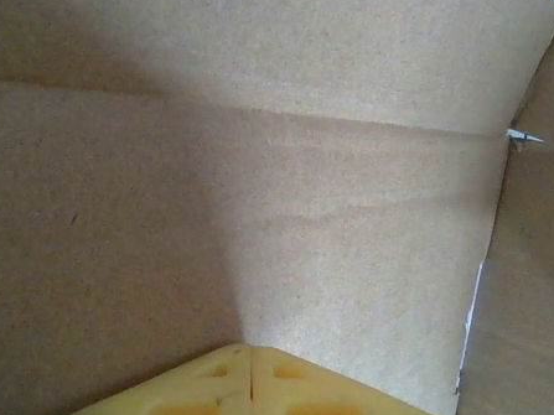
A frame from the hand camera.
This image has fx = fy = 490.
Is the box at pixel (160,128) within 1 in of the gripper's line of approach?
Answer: No.
